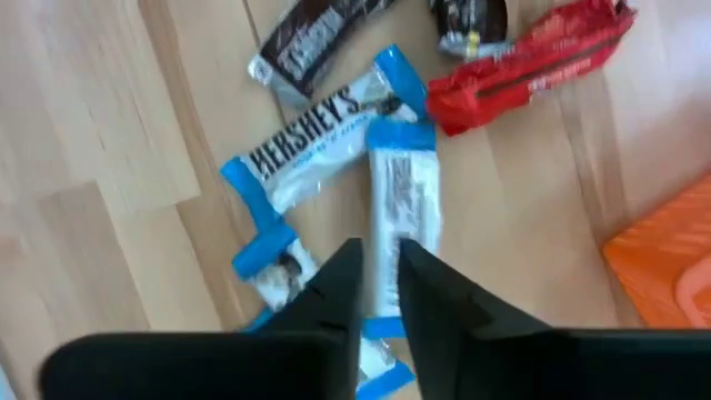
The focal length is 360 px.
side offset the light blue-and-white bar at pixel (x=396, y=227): 0.7cm to the right
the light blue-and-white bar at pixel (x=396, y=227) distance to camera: 14.9cm
